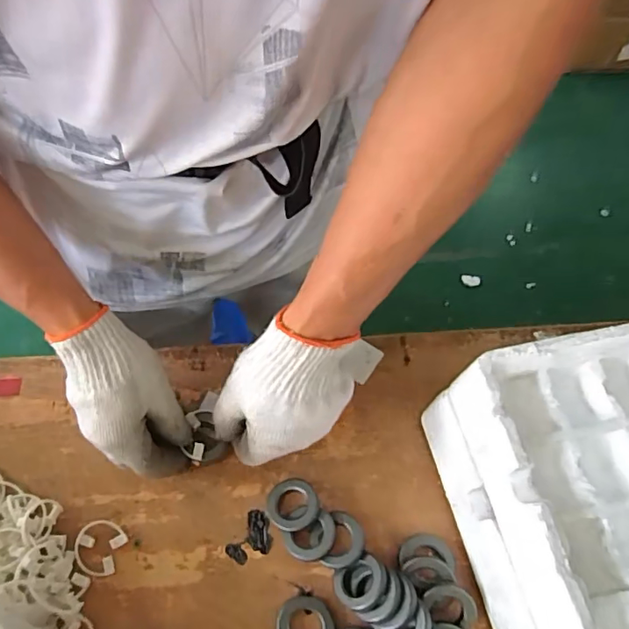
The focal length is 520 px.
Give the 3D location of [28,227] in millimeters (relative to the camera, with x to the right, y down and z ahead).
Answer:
(-202, -60, 342)

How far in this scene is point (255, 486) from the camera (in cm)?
43.9

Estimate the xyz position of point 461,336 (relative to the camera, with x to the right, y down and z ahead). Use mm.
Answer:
(137, 26, 541)

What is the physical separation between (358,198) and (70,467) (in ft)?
1.085

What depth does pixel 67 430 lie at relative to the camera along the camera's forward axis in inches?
17.35

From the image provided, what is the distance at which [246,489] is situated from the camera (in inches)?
17.21

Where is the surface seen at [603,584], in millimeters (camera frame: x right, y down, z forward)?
(191, 186, 371)

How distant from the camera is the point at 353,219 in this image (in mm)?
331

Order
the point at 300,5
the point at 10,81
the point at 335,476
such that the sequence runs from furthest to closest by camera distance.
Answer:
the point at 335,476 > the point at 10,81 > the point at 300,5

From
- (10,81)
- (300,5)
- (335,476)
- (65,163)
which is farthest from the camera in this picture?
(335,476)

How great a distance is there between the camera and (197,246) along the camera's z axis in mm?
420

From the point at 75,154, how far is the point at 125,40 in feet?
0.328

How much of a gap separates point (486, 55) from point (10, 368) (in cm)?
45.0

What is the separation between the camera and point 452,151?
0.293 meters

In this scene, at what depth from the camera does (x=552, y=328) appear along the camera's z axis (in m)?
0.545

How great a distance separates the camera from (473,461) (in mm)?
409

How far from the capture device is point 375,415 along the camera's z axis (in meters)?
0.484

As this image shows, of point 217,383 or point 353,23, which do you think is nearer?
point 353,23

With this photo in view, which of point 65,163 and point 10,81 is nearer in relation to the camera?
point 10,81

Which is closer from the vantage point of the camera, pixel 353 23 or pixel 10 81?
pixel 10 81

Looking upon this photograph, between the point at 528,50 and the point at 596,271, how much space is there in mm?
1484

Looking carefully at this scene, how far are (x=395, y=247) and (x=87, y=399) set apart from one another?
0.239 meters

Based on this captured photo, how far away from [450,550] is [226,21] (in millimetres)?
409
